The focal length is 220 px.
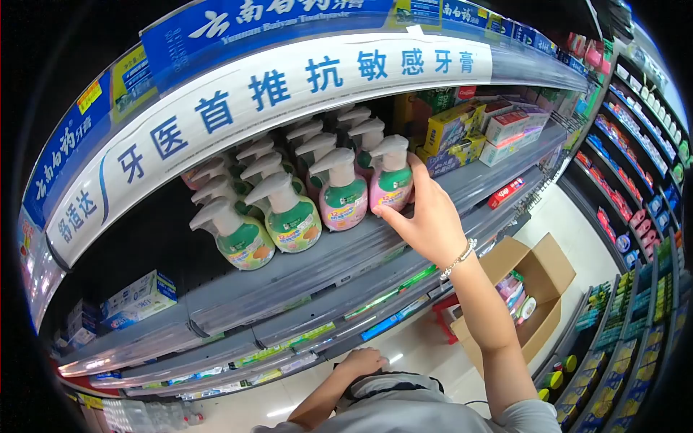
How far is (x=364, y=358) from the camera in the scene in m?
0.448

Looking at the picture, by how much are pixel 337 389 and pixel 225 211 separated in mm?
419

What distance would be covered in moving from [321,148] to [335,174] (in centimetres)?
4.2

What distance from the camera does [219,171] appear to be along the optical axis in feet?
0.724

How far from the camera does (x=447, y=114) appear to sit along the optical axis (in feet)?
0.899

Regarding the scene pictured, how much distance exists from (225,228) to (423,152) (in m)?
0.278

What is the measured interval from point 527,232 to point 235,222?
2228 millimetres

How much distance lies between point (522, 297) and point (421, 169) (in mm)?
1119

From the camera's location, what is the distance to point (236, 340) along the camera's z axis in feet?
1.347

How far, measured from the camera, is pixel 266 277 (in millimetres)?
261

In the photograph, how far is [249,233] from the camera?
21.8 cm

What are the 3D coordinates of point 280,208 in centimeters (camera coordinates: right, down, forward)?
(-7.7, -1.0, 20.9)

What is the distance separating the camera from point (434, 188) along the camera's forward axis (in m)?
0.265

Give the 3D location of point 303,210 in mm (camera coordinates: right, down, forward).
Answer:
(-59, -8, 231)

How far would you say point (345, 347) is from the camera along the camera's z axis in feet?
3.860

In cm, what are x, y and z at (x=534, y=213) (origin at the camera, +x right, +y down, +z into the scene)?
(175.4, -4.8, 172.5)

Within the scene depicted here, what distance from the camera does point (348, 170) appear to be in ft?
0.735
